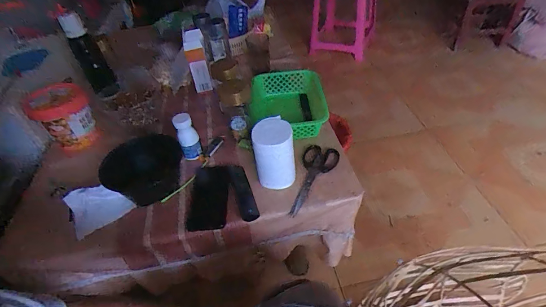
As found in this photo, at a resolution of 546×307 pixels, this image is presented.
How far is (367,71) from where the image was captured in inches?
68.56

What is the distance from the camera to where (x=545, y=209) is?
3.333ft

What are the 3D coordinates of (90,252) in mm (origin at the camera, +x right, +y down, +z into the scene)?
(-352, 191, 604)

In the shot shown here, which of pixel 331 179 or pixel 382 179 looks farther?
pixel 382 179

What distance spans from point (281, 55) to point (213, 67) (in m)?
0.287

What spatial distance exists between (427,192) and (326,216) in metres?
0.663

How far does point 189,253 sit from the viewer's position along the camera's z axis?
65.0cm

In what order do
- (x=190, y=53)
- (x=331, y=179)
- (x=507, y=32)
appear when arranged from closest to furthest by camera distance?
(x=331, y=179), (x=190, y=53), (x=507, y=32)

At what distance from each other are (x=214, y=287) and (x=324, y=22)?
1.667 metres

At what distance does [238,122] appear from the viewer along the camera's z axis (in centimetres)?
73.6

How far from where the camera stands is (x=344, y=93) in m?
1.652

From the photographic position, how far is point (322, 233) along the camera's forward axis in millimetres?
668

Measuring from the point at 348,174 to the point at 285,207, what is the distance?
0.166m

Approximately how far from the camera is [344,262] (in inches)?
38.13

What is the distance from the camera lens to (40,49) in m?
1.044

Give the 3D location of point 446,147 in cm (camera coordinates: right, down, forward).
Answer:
(66.7, -2.3, 120.5)

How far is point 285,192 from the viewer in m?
0.645

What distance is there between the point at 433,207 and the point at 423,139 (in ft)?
0.963

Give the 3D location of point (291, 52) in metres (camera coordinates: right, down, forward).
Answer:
(0.062, -0.345, 1.068)

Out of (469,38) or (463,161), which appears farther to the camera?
(469,38)

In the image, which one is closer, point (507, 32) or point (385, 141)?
point (385, 141)

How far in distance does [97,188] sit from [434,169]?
1099mm

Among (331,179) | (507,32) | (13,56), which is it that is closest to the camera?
(331,179)
